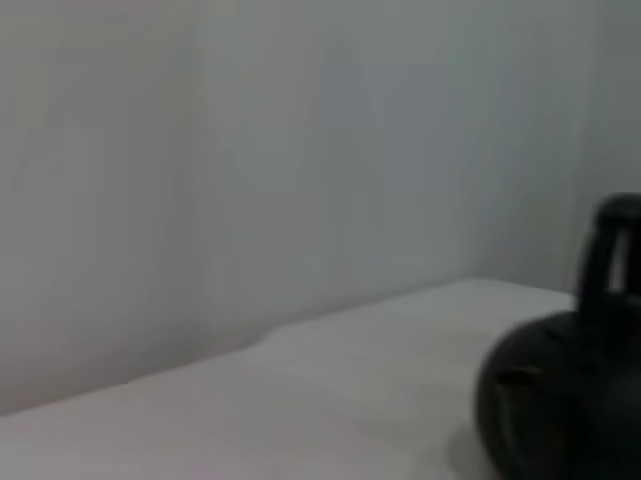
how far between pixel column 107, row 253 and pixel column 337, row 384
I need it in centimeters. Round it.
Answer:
approx. 21 cm
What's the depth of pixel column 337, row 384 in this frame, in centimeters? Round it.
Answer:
approx. 49 cm
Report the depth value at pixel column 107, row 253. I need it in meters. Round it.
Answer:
approx. 0.48 m
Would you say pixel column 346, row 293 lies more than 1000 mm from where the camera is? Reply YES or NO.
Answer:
NO
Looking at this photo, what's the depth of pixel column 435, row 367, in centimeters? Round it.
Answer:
approx. 53 cm
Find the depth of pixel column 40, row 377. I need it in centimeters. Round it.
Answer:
approx. 47 cm
